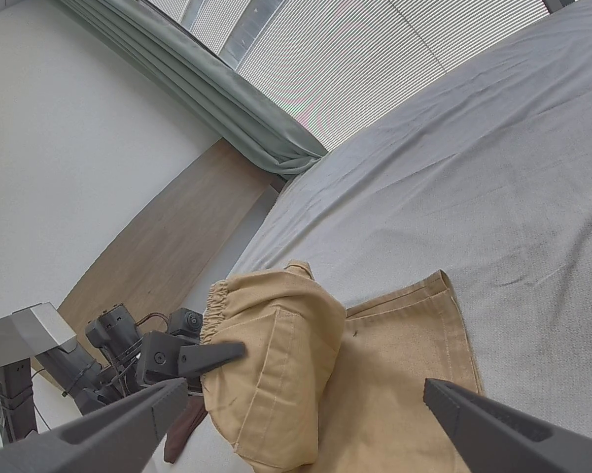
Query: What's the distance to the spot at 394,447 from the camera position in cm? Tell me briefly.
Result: Roughly 17.7 cm from the viewpoint.
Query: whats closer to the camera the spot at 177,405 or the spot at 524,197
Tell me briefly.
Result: The closer one is the spot at 177,405.
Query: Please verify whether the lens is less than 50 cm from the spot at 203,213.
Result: No
